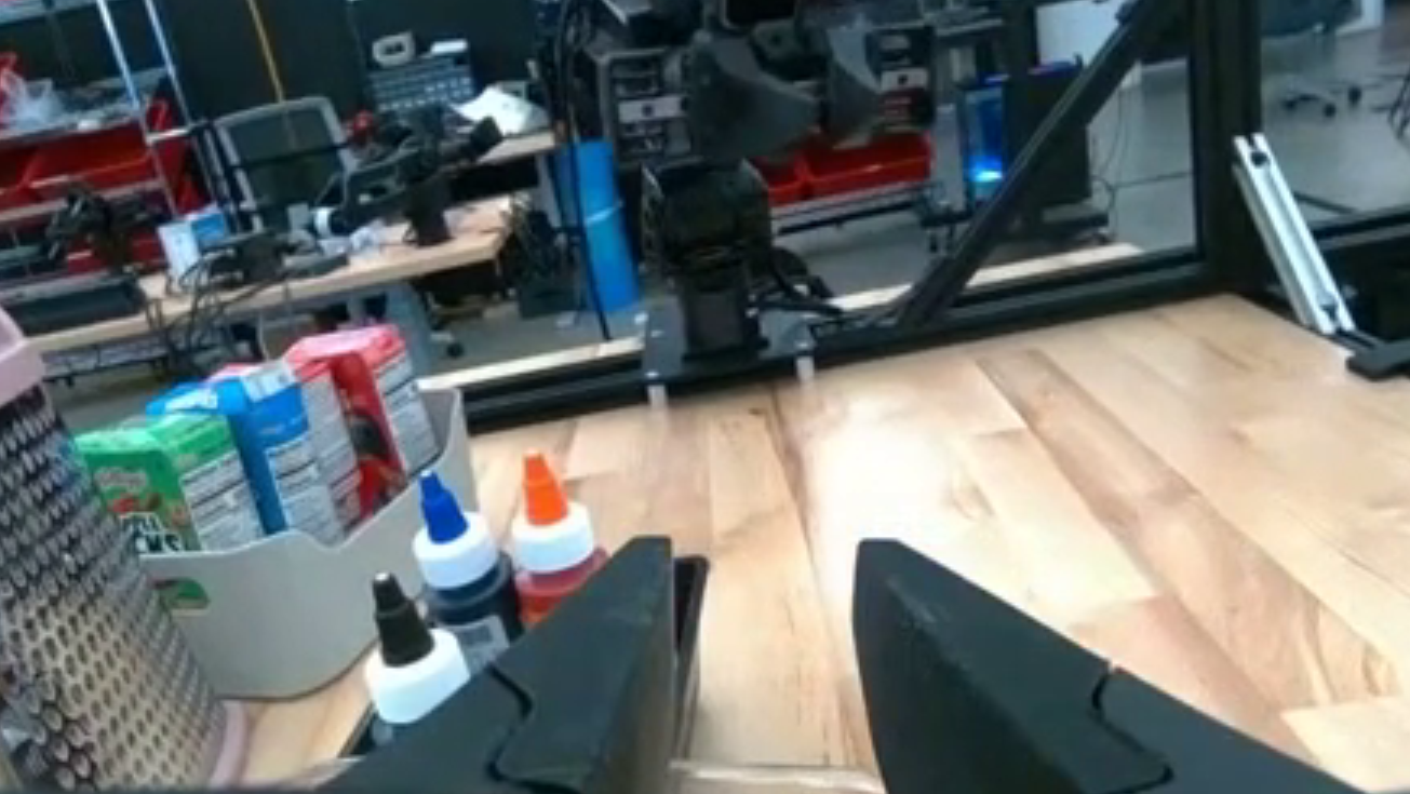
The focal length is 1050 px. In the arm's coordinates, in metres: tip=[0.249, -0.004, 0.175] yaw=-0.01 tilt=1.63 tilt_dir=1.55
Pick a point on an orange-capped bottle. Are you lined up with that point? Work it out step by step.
Orange-capped bottle: pixel (559, 559)
Spot straight below the gripper: below the picture
Offset right in the picture ≈ -0.068 m
Offset up in the picture ≈ 0.232 m
Picture right, in the arm's axes = (cos(yaw), sin(yaw)) = (cos(-0.01), sin(-0.01)) = (1.000, -0.010)
Picture up, in the arm's axes = (-sin(yaw), cos(yaw)) = (0.010, 1.000)
Move = offset right × picture right + offset up × picture up = -0.068 × (1.000, -0.010) + 0.232 × (0.010, 1.000) = (-0.066, 0.233) m
New position = tip + move = (0.249, -0.004) + (-0.066, 0.233) = (0.183, 0.229) m
Length of the move = √((-0.066)² + 0.233²) = 0.242 m
Lined up (within 0.02 m)? 0.242 ≥ 0.02, so no
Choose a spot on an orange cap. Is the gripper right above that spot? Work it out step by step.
Orange cap: pixel (539, 481)
Spot straight below the gripper: below the picture
Offset right in the picture ≈ -0.071 m
Offset up in the picture ≈ 0.242 m
Picture right, in the arm's axes = (cos(yaw), sin(yaw)) = (cos(-0.01), sin(-0.01)) = (1.000, -0.010)
Picture up, in the arm's axes = (-sin(yaw), cos(yaw)) = (0.010, 1.000)
Move = offset right × picture right + offset up × picture up = -0.071 × (1.000, -0.010) + 0.242 × (0.010, 1.000) = (-0.069, 0.243) m
New position = tip + move = (0.249, -0.004) + (-0.069, 0.243) = (0.180, 0.239) m
Length of the move = √((-0.069)² + 0.243²) = 0.253 m
Lined up (within 0.02 m)? 0.253 ≥ 0.02, so no
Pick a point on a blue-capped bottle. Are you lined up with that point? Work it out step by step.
Blue-capped bottle: pixel (465, 568)
Spot straight below the gripper: below the picture
Offset right in the picture ≈ -0.103 m
Offset up in the picture ≈ 0.239 m
Picture right, in the arm's axes = (cos(yaw), sin(yaw)) = (cos(-0.01), sin(-0.01)) = (1.000, -0.010)
Picture up, in the arm's axes = (-sin(yaw), cos(yaw)) = (0.010, 1.000)
Move = offset right × picture right + offset up × picture up = -0.103 × (1.000, -0.010) + 0.239 × (0.010, 1.000) = (-0.101, 0.240) m
New position = tip + move = (0.249, -0.004) + (-0.101, 0.240) = (0.148, 0.236) m
Length of the move = √((-0.101)² + 0.240²) = 0.260 m
Lined up (within 0.02 m)? 0.260 ≥ 0.02, so no
